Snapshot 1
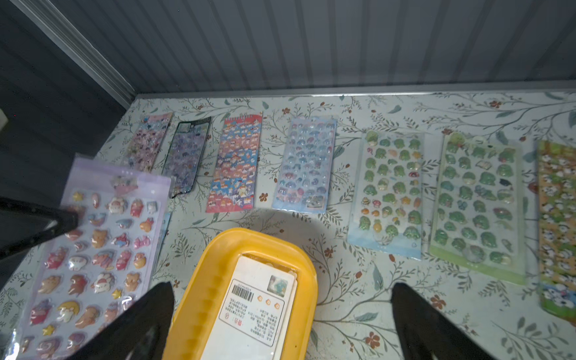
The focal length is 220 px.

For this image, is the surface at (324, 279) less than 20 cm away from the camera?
nope

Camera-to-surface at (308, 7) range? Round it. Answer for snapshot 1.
37 cm, roughly.

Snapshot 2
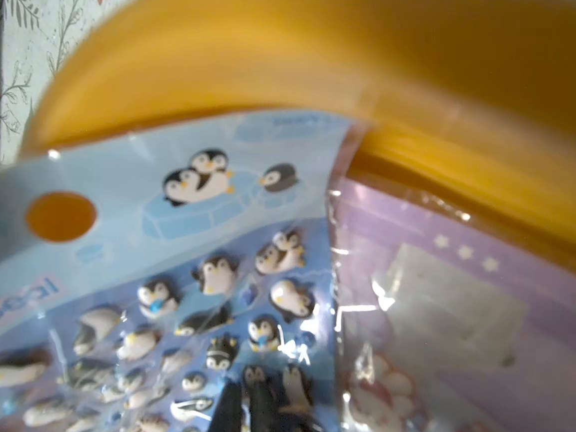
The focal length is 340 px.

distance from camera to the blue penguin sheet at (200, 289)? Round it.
About 9 cm from the camera.

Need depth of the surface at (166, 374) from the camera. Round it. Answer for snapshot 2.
That's 9 cm.

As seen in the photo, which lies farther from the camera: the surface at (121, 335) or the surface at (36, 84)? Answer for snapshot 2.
The surface at (36, 84).

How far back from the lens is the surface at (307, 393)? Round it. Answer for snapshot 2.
Approximately 10 cm.

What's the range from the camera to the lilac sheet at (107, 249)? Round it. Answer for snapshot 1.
23 cm or so.

